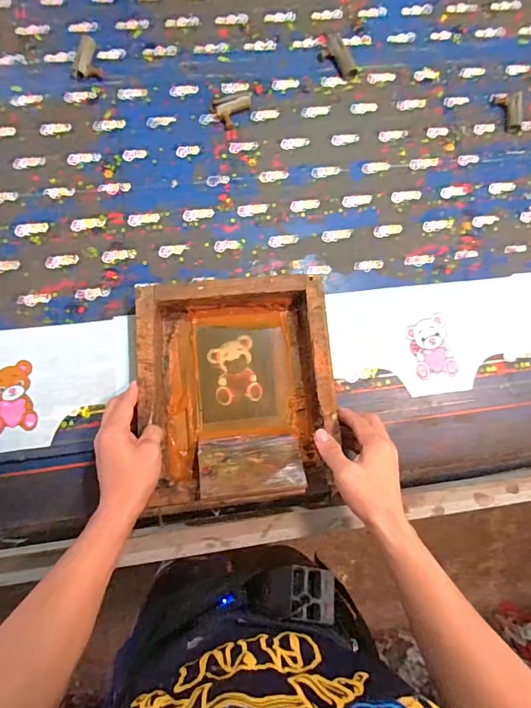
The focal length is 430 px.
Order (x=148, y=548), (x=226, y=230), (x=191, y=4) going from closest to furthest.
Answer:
(x=148, y=548), (x=226, y=230), (x=191, y=4)

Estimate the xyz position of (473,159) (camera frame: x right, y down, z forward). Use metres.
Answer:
(0.310, -0.291, 0.636)

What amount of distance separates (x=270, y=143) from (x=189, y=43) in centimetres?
20.4

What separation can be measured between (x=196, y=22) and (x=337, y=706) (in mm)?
862

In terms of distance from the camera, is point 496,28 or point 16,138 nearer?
point 16,138

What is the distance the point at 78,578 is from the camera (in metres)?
0.390

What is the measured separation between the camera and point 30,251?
576 mm

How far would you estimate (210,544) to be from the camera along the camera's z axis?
529 mm

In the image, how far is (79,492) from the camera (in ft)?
1.765

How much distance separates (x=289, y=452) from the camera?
510 mm

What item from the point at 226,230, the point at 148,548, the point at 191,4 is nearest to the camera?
the point at 148,548

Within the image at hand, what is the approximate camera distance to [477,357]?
58.7cm

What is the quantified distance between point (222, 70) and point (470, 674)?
79.9cm

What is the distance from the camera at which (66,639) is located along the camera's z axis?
368mm

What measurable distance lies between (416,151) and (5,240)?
0.598 meters

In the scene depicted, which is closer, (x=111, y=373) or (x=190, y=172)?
(x=111, y=373)

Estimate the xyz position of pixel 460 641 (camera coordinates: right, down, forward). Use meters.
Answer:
(0.174, 0.258, 0.380)

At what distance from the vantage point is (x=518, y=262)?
60.6 cm

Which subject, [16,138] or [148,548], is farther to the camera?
[16,138]

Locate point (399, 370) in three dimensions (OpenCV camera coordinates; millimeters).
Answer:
(183, 22, 578)

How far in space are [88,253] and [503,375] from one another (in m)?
0.591

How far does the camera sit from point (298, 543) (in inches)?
57.25

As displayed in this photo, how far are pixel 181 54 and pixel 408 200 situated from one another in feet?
1.335
